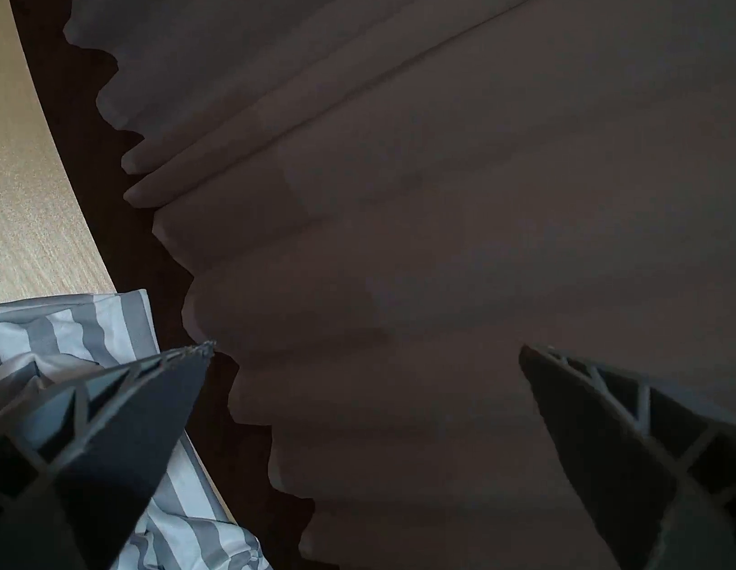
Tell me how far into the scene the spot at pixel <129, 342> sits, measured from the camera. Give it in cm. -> 27.0 centimetres.
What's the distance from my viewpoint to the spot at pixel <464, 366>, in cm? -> Depth: 82.0 centimetres.
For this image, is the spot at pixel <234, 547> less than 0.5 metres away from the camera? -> Yes
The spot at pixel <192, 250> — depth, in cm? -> The camera is 112.1 centimetres from the spot at pixel <192, 250>.
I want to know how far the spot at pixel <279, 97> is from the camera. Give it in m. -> Somewhere near 0.783 metres.
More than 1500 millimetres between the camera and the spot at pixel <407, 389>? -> No
